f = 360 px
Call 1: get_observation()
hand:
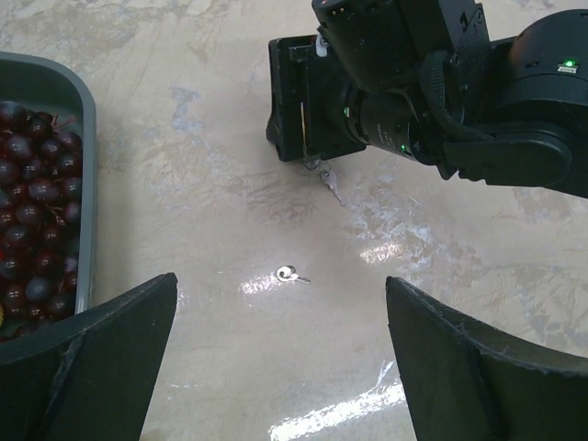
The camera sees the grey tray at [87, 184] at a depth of 0.287m.
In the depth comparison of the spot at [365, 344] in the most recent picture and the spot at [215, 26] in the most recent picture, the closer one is the spot at [365, 344] in the most recent picture.
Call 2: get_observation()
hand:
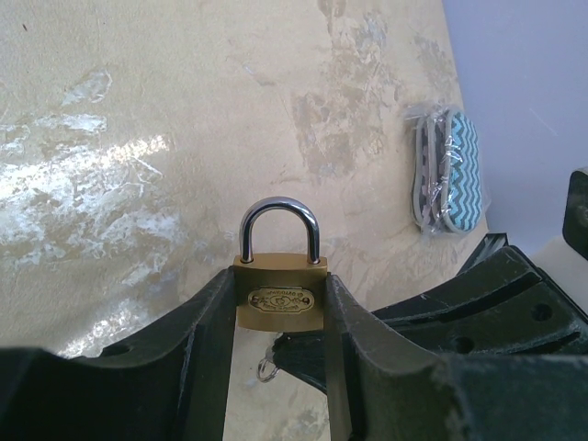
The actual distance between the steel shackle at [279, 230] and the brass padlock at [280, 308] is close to 0.150m.
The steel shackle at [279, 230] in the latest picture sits 0.291m from the camera.
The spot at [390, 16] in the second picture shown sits 0.428m from the camera.
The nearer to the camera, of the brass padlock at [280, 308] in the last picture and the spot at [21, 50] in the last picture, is the brass padlock at [280, 308] in the last picture.
